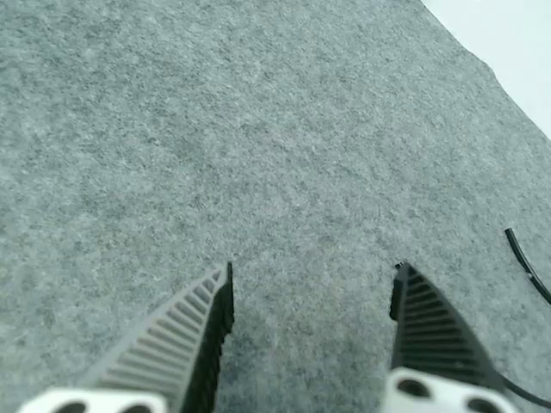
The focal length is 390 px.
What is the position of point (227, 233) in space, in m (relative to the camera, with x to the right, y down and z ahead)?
(-0.023, 0.013, 0.195)

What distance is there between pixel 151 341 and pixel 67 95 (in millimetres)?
157

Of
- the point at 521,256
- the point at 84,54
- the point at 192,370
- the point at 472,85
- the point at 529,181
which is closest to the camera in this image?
the point at 192,370

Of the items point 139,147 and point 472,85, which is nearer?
point 139,147

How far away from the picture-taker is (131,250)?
0.17 meters

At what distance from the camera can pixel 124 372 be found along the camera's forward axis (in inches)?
3.00

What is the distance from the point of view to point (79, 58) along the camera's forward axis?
20.6cm

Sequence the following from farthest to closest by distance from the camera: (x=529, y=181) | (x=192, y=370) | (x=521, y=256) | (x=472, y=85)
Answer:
(x=472, y=85) > (x=529, y=181) > (x=521, y=256) > (x=192, y=370)

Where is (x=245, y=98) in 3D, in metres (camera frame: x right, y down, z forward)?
(-0.017, -0.067, 0.241)

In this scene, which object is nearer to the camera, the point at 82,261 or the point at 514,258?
the point at 82,261

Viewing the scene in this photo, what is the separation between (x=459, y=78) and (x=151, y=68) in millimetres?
286

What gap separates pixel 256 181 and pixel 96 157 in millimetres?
82

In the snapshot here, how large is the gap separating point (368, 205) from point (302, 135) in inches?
2.38

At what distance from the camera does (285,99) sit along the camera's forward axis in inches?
10.07

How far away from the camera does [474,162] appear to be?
317 mm

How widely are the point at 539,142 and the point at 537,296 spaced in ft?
0.59

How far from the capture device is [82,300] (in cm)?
15.6

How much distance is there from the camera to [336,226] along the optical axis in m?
0.22

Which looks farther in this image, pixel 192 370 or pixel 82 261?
pixel 82 261

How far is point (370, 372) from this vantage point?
0.19 metres

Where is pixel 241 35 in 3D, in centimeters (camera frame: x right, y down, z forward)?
(-2.2, -11.7, 26.7)

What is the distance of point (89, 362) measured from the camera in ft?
0.48

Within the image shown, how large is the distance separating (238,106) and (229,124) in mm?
17
